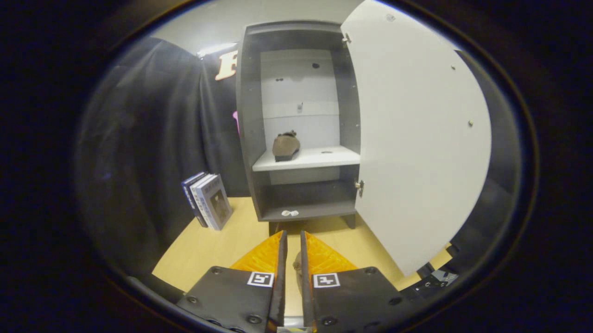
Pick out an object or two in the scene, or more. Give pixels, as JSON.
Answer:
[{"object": "grey shoe cabinet", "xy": [249, 115]}, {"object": "table", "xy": [204, 252]}]

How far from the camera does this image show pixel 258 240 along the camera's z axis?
33.1 centimetres
